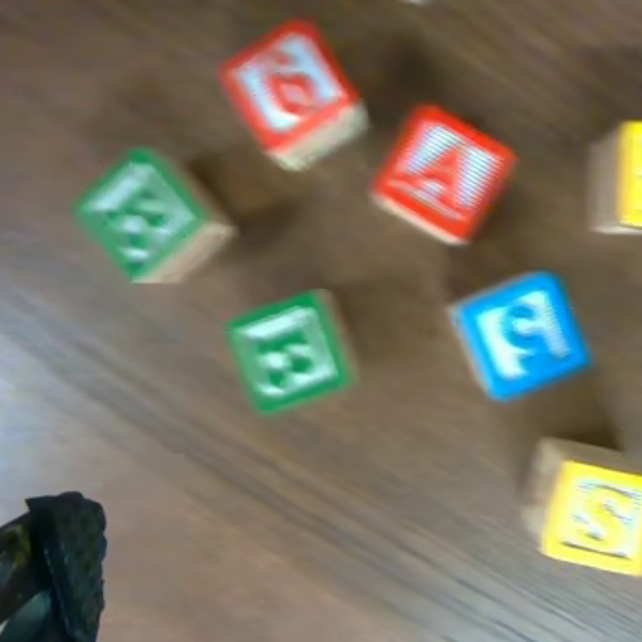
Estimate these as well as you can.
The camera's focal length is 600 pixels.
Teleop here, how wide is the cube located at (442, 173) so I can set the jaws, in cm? Roughly 3.4 cm.
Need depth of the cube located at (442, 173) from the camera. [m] I'd say 0.176 m.
